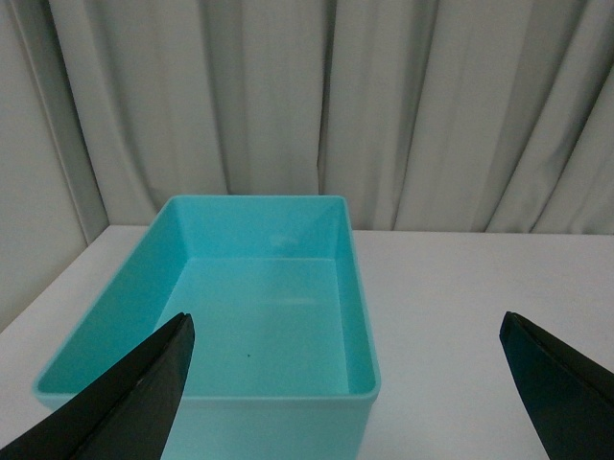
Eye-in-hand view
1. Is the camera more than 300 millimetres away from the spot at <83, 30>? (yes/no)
yes
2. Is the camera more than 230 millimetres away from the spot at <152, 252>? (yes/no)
yes
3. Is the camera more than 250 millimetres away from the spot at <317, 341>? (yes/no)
yes
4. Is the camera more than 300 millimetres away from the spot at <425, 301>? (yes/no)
yes
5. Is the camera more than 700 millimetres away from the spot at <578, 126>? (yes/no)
no
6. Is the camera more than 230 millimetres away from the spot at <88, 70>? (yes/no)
yes
